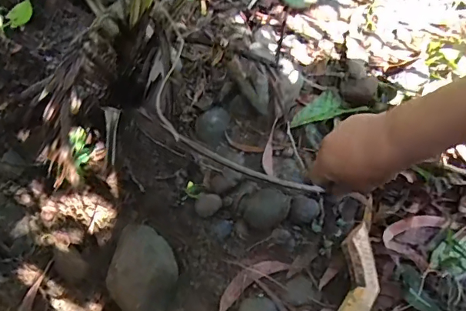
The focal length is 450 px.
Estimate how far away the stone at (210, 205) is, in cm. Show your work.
Edges: (194, 205), (222, 205)
Physical size: about 3.8 cm
Apparent size = 222 - 194 = 28 px
Distance = focal length * physical size / apparent size = 450 * 3.8 / 28 = 61.1 cm
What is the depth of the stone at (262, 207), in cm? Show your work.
Edges: (240, 209), (289, 209)
Physical size: about 6.6 cm
Apparent size = 289 - 240 = 49 px
Distance = focal length * physical size / apparent size = 450 * 6.6 / 49 = 60.6 cm
